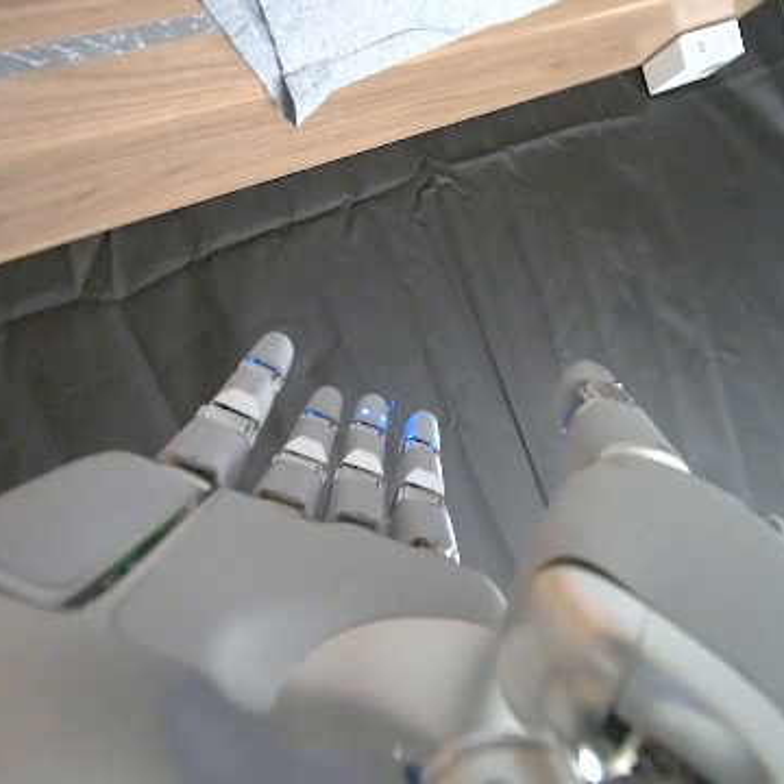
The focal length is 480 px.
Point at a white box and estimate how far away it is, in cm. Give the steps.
Pixel: (693, 53)
Edge pixels: (644, 74), (740, 39)
Size in pixels = √((740 - 644)² + (74 - 39)²) = 102 px
Physical size ≈ 16.6 cm
Depth = focal length · physical size / size in pixels = 480 · 16.6 / 102 = 78.1 cm
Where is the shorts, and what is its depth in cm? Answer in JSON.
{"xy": [347, 40], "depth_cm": 34.8}
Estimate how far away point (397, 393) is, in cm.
61.5
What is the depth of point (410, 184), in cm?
62.5
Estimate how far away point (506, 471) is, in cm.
66.5
